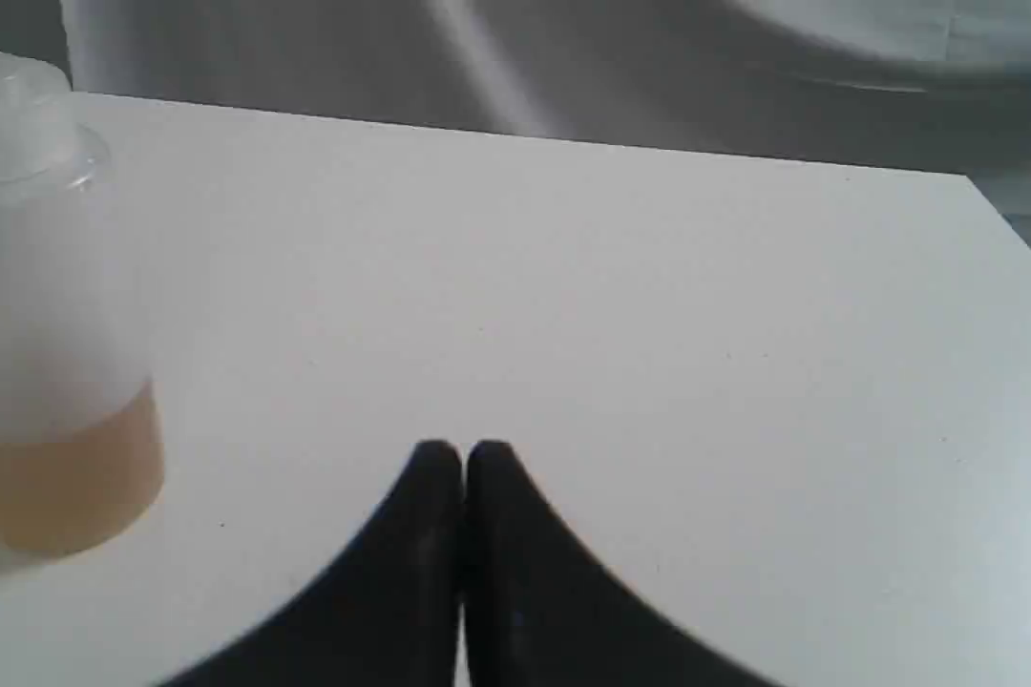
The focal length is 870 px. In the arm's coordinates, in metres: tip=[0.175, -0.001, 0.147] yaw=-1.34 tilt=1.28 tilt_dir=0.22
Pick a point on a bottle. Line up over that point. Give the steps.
Bottle: at (24, 316)
Spot straight below the gripper: below the image
Gap right in the image ≈ -0.131 m
Gap up in the image ≈ 0.136 m
Image right, in the arm's axes = (cos(yaw), sin(yaw)) = (cos(-1.34), sin(-1.34)) = (0.229, -0.973)
Image up, in the arm's axes = (-sin(yaw), cos(yaw)) = (0.973, 0.229)
Move = gap right × image right + gap up × image up = -0.131 × (0.229, -0.973) + 0.136 × (0.973, 0.229) = (0.102, 0.159) m
Target = tip + move = (0.175, -0.001) + (0.102, 0.159) = (0.277, 0.158) m
Length of the move = √(0.102² + 0.159²) = 0.189 m
Lined up before moving (within 0.02 m)? 0.189 ≥ 0.02, so no
